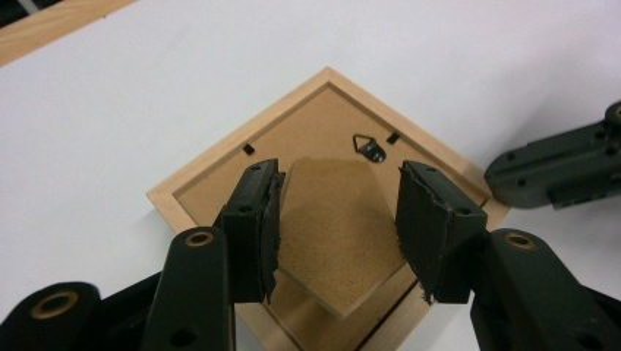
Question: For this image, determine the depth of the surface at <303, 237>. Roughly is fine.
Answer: 9 cm

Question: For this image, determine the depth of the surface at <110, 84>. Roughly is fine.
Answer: 23 cm

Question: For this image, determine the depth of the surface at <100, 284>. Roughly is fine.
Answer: 16 cm

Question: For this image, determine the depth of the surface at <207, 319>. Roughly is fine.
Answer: 5 cm

